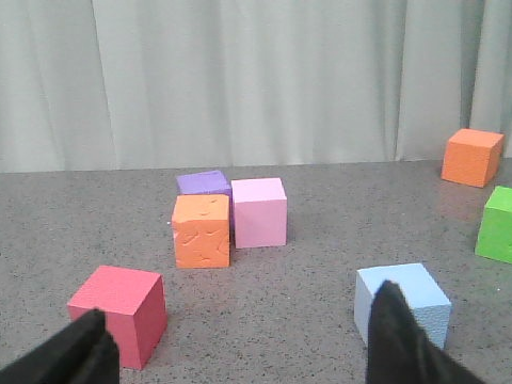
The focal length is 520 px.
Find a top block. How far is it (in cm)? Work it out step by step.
Location: (474, 149)
Edge pixels: (467, 183), (477, 130)
Size in pixels = √((477 − 467)² + (183 − 130)²) = 54 px
Real size ≈ 7.9 cm
Depth = focal length × real size ÷ size in pixels = 520 × 7.9 ÷ 54 = 76.1 cm
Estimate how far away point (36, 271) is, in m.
0.589
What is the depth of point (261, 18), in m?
0.734
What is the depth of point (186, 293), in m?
0.544
